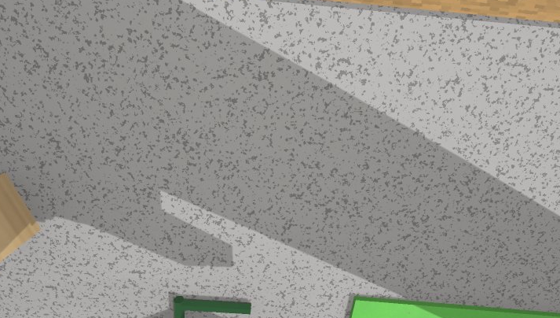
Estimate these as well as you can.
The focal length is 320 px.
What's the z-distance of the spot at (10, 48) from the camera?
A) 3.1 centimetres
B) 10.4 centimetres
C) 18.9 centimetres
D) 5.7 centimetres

B)

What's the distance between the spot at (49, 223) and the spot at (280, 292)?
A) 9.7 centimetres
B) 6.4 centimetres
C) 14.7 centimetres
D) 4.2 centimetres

A)

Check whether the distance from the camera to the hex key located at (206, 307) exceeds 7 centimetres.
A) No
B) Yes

B)

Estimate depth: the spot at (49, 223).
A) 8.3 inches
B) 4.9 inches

B)

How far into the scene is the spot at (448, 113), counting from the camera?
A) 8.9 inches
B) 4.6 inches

B)

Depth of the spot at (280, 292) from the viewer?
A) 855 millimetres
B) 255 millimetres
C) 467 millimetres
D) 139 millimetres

D)

